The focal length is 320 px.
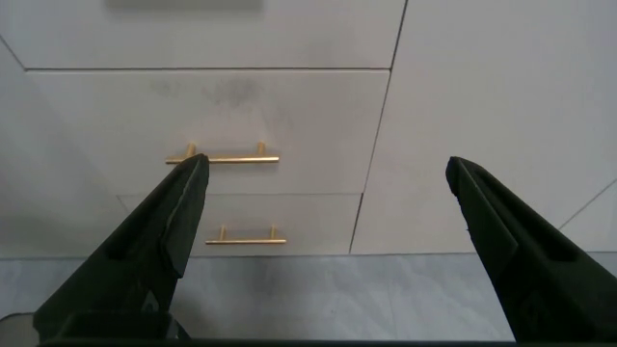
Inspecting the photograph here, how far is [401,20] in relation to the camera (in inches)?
13.24

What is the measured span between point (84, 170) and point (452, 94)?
56.4cm

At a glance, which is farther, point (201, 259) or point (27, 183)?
point (201, 259)

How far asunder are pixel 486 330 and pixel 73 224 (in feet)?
3.03

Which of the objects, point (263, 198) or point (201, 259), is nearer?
point (263, 198)

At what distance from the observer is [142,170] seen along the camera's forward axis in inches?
19.81

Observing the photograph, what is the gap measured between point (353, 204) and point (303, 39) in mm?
355

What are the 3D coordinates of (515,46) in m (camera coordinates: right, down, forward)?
(0.245, -0.149, 0.365)

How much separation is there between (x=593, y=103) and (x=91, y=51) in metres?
0.65

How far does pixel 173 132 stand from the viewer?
44.1 cm

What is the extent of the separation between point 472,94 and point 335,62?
0.648 feet

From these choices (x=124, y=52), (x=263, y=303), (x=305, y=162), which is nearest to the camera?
(x=124, y=52)

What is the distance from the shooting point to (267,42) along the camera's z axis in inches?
13.58

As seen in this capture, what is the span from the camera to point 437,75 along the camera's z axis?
0.39 m

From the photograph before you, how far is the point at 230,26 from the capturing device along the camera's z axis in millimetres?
328

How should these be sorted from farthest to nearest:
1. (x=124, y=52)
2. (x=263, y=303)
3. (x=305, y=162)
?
(x=263, y=303) → (x=305, y=162) → (x=124, y=52)

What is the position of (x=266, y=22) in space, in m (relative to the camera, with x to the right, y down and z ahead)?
(-0.042, -0.158, 0.328)

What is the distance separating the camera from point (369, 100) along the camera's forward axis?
41.7cm

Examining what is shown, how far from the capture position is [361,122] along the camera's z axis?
0.45m

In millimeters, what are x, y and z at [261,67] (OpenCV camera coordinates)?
(-52, -124, 369)

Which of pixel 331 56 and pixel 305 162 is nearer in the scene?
pixel 331 56

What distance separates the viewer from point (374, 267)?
0.81 metres

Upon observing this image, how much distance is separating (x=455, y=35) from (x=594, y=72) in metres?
0.20
